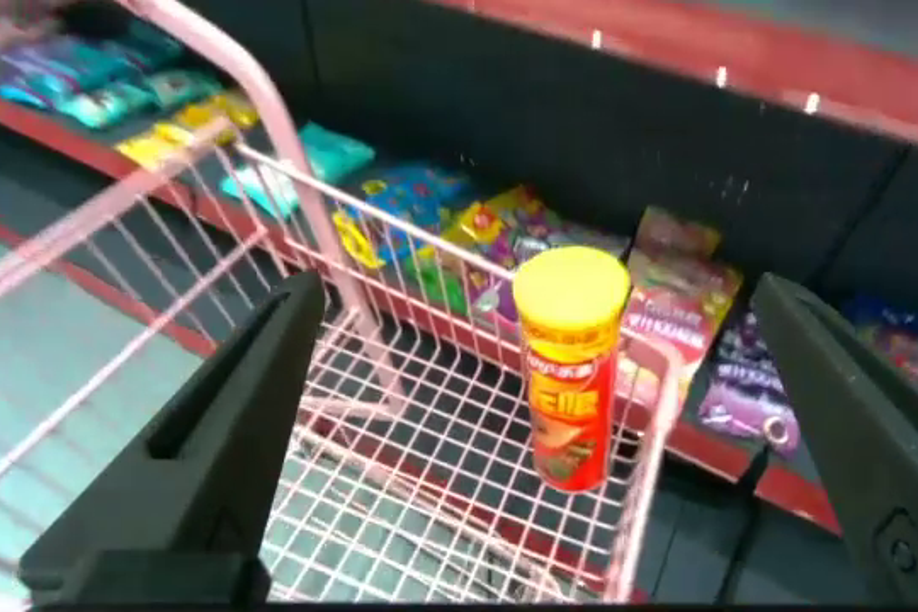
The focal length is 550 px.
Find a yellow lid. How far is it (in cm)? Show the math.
Position in the image: (572, 283)
Endpoints: (514, 289), (628, 289)
Size in the image = 628 − 514 = 114 px
Real size ≈ 6.9 cm
Distance = focal length × real size ÷ size in the image = 550 × 6.9 ÷ 114 = 33.3 cm
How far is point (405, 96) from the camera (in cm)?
88.3
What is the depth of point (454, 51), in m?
0.795
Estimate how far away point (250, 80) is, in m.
0.478
